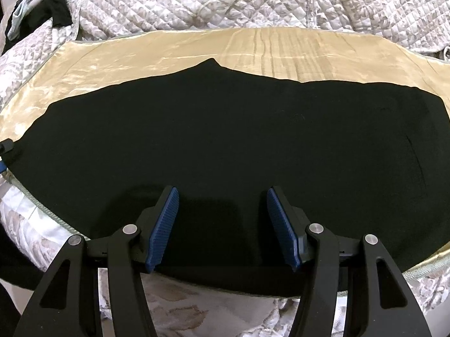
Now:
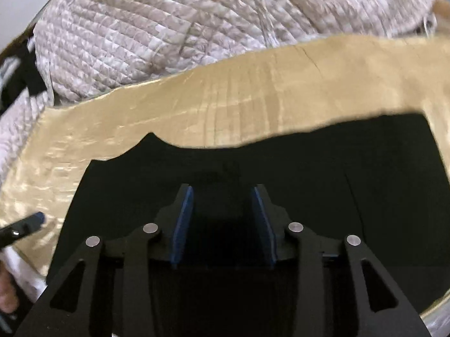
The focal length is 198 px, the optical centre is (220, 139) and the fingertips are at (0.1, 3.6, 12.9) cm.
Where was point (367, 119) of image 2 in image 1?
[404, 85]
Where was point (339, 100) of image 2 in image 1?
[376, 76]
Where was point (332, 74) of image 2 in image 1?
[368, 59]
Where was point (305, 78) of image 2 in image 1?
[348, 56]
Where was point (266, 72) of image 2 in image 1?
[314, 43]
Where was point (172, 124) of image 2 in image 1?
[228, 61]
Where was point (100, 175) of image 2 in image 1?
[146, 87]
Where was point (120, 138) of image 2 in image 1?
[164, 66]
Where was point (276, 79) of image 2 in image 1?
[324, 50]
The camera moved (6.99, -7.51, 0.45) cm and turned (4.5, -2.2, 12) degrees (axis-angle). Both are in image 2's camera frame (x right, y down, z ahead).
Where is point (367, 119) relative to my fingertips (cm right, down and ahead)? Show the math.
In image 1: (404, 85)
Lens distortion: too large to triangulate
Depth: about 14.1 cm
Right of the camera: about 13.2 cm
Down from the camera: about -1.9 cm
From the fingertips = (right, down, depth) - fingertips = (13.2, -1.9, 14.1) - (0.1, 3.6, 12.9) = (13.1, -5.5, 1.2) cm
Would the fingertips close on that exact spot? no
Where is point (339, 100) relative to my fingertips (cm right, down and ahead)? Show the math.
In image 1: (376, 76)
Lens distortion: too large to triangulate
Depth: about 20.9 cm
Right of the camera: about 14.7 cm
Down from the camera: about -4.8 cm
From the fingertips = (right, down, depth) - fingertips = (14.7, -4.8, 20.9) - (0.1, 3.6, 12.9) = (14.6, -8.4, 8.0) cm
Would the fingertips close on that exact spot? no
